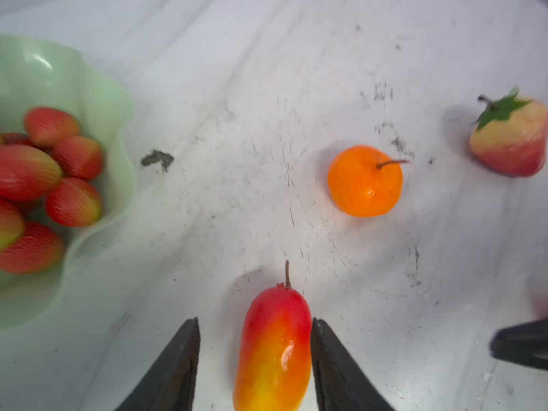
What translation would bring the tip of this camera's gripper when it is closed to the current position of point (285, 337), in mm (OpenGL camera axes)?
(15, -29, -55)

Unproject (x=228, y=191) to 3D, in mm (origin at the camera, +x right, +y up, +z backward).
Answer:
(-45, 13, -222)

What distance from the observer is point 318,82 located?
277 millimetres

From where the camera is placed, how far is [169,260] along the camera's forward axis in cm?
19.6

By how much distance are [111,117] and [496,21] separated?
504 mm

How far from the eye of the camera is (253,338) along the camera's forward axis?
0.154m

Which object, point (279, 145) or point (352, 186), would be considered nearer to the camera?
point (352, 186)

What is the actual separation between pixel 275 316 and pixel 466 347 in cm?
16.6

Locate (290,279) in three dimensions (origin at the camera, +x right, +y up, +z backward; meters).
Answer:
(0.013, -0.060, -0.203)

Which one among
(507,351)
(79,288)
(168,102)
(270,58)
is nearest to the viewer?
(507,351)

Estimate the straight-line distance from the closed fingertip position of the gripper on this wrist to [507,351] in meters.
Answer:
0.105

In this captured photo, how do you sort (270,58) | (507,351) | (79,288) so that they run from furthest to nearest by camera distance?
(270,58), (79,288), (507,351)

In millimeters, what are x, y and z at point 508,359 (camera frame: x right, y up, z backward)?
(99, -61, -107)

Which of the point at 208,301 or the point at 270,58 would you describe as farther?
the point at 270,58

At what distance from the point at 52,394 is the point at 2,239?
11.2cm

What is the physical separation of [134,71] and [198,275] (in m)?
0.233

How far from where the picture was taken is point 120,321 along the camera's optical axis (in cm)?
17.8

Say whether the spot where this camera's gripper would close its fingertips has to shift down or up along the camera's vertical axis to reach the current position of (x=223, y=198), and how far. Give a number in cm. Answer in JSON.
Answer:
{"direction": "up", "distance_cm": 5.6}

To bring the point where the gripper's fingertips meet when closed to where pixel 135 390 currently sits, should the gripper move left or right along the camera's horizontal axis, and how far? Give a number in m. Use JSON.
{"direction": "left", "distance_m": 0.028}

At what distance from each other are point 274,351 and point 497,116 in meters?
0.277

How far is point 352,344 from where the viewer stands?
192 millimetres

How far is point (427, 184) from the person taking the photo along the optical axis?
24.7cm

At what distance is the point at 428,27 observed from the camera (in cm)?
32.7

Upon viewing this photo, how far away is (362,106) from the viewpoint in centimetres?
27.2

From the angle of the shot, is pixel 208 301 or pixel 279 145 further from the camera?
pixel 279 145

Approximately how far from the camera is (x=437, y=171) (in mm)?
253

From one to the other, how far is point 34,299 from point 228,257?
130 mm
